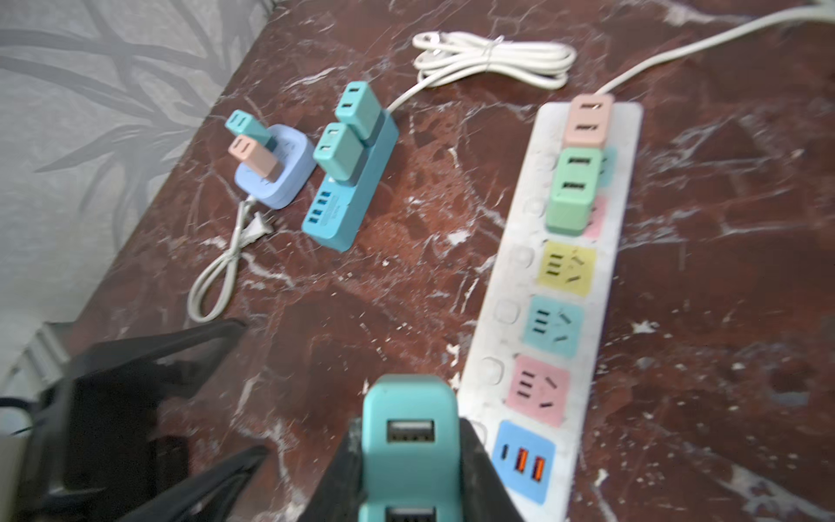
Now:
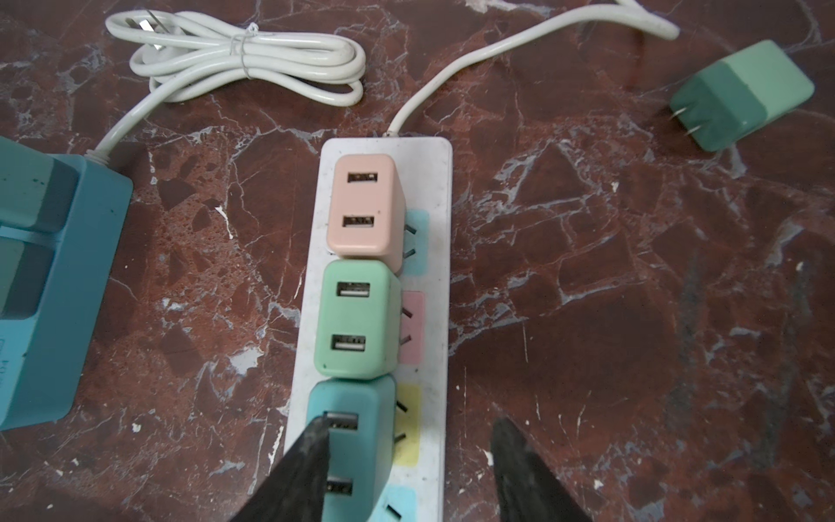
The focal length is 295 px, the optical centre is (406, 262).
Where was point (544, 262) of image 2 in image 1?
[710, 204]
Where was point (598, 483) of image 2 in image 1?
[738, 365]
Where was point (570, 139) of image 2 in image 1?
[755, 115]
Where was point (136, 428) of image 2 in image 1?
[385, 263]
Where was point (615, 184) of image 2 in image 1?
[798, 151]
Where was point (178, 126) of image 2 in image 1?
[430, 101]
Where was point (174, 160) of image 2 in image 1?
[425, 120]
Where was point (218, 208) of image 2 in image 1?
[450, 149]
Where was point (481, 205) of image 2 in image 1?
[656, 159]
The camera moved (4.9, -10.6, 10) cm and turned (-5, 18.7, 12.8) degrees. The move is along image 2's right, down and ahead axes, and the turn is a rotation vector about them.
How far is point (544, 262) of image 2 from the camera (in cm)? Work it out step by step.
Match in image 1: (710, 204)
Lens distortion: small
Without the rotation = (710, 204) rotated by (5, -18.7, -12.8) degrees = (545, 148)
Shift in y = 148 - 262 = -114 px
Pixels from centre = 148 - 262 = -114 px
Depth = (focal length * move down - pixels from centre * move ahead) / shift = (295 * (-10.6) - (-114) * 10) / (-114) = (-3127 - (-1140)) / (-114) = -1987 / (-114) = 17.4 cm
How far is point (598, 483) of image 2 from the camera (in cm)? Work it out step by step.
Match in image 1: (738, 365)
Lens distortion: small, but non-square pixels can throw off triangulation
Depth by eye ≈ 15.3 cm
